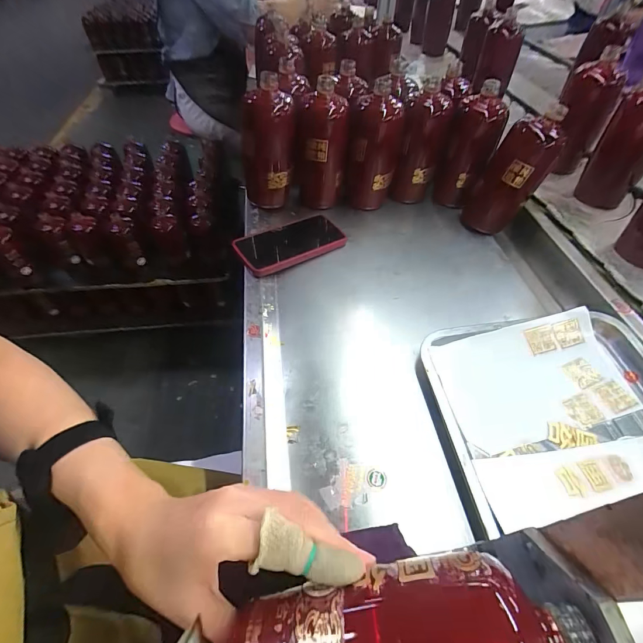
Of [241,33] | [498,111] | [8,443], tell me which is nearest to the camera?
[8,443]

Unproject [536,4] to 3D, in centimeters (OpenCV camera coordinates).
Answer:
(102.6, -151.0, 166.8)

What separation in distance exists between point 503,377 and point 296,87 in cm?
55.5

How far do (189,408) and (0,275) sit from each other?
0.665 metres

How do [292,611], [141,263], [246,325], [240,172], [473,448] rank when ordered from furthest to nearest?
[240,172], [141,263], [246,325], [473,448], [292,611]

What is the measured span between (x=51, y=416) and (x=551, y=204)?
0.765m

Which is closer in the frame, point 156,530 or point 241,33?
point 156,530

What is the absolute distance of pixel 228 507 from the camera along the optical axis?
21.8cm

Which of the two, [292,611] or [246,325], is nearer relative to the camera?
[292,611]

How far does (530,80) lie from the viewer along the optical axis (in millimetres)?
1116

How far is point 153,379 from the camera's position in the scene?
46.84 inches

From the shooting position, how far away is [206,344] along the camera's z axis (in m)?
1.267

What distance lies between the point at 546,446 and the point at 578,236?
0.382m

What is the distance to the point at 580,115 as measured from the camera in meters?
0.627

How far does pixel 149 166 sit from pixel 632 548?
141.6 cm

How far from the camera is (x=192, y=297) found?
3.977ft

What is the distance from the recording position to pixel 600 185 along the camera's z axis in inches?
23.90

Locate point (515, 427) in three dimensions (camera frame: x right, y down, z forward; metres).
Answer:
(0.206, 0.112, 0.371)

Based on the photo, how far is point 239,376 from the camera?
1189 mm

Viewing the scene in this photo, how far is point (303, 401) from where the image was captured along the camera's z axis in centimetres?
38.4

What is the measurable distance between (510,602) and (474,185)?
587 mm

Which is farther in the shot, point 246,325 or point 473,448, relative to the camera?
point 246,325

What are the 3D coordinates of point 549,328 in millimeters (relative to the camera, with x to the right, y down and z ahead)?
(283, 9, 434)
